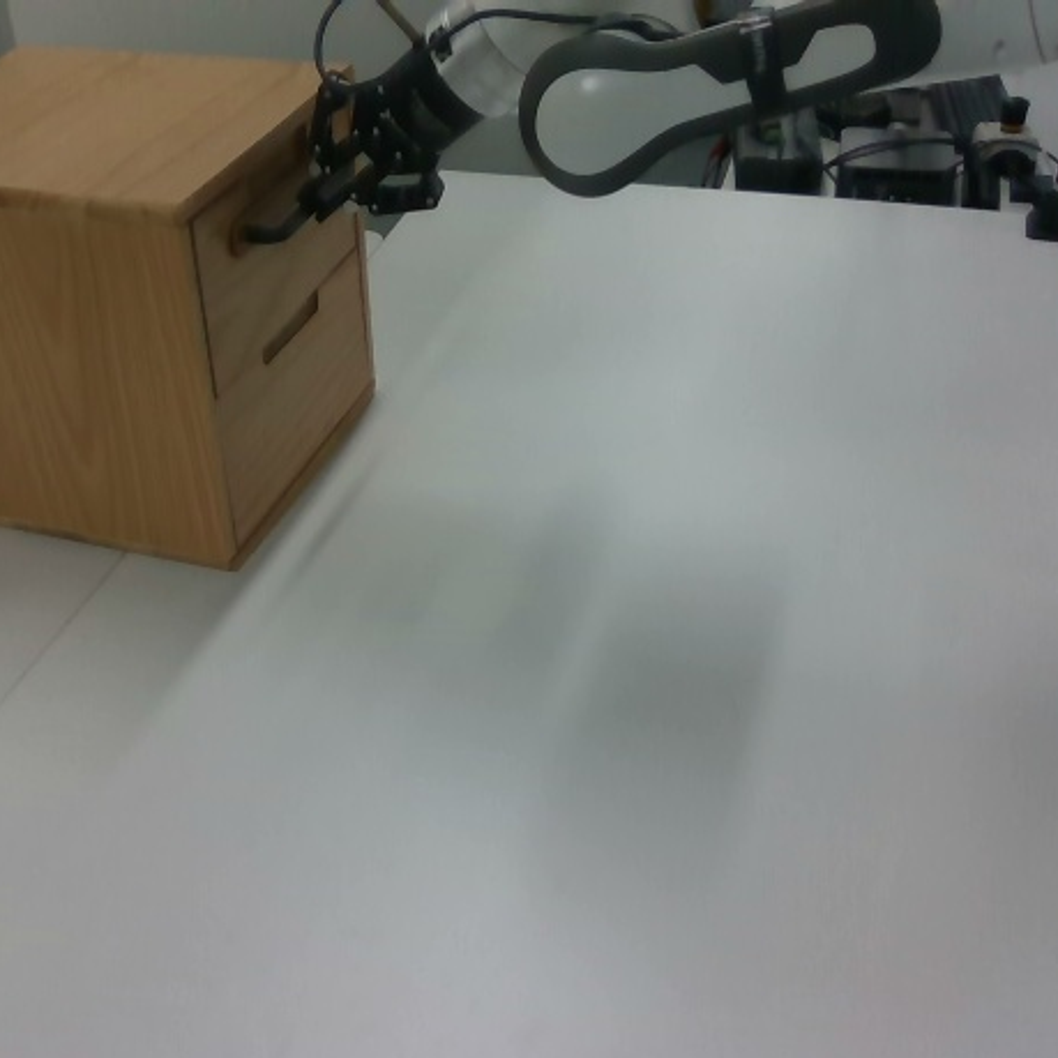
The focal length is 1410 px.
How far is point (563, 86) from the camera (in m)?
0.90
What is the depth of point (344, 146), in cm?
110.8
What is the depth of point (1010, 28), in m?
0.83
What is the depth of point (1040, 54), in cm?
84.8
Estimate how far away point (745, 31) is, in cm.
85.5
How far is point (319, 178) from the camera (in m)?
1.14
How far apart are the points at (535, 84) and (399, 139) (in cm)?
19.7
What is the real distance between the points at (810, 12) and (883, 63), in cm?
5.3
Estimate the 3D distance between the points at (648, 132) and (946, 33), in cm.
17.9
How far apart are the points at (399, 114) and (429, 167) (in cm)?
6.3
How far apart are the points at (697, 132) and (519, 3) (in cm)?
17.3
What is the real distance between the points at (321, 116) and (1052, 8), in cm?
51.6
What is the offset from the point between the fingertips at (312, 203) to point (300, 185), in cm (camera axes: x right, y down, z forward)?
-0.9, -1.1, -1.7
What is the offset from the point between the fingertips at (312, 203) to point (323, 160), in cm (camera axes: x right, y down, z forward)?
1.1, -2.5, -4.3
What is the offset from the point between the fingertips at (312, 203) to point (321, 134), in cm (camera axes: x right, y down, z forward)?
0.9, -3.9, -6.2
